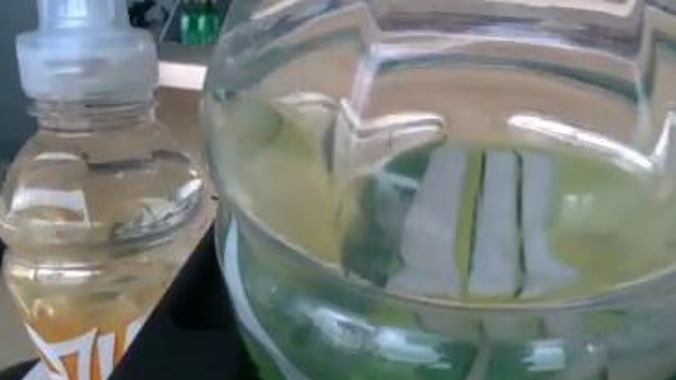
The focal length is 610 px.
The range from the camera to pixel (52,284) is 19.8 cm.
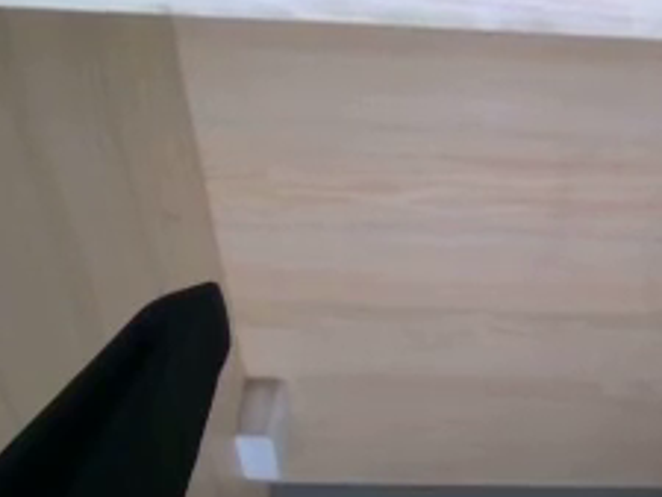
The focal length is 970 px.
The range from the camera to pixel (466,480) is 122.6 cm.
